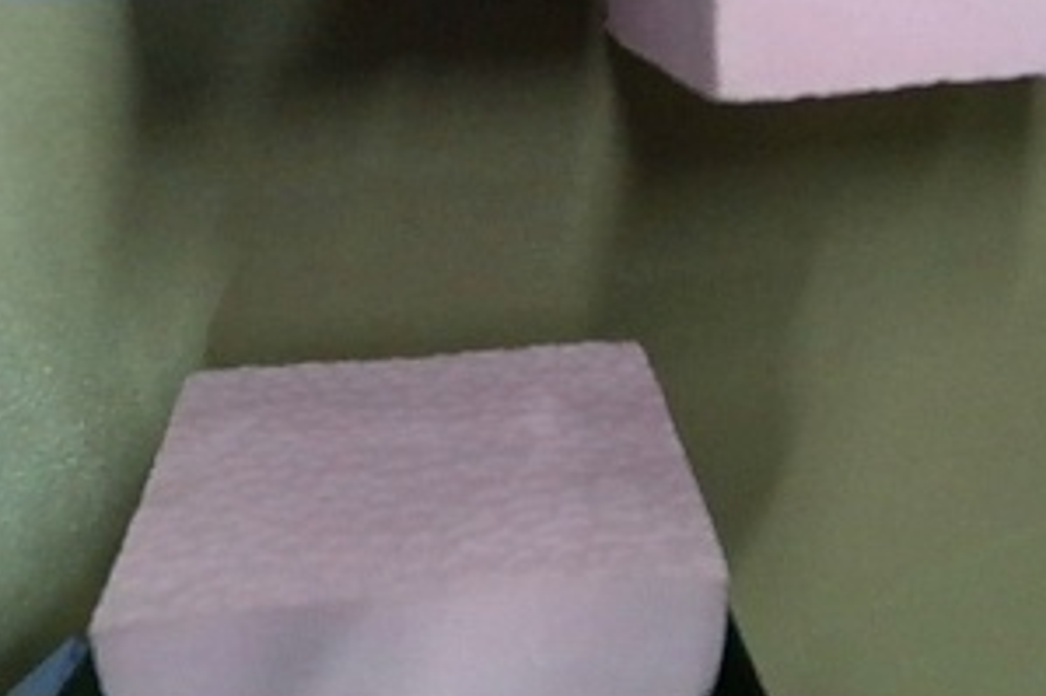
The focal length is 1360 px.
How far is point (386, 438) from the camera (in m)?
0.152
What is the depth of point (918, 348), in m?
0.192
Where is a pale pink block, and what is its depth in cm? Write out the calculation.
Pixel: (407, 631)
Opposite edges: (99, 671), (715, 671)
Span in pixels = 715 - 99 = 616 px
Real span: about 5.7 cm
Distance = focal length * real span / span in pixels = 1360 * 5.7 / 616 = 12.6 cm
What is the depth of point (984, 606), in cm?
20.1
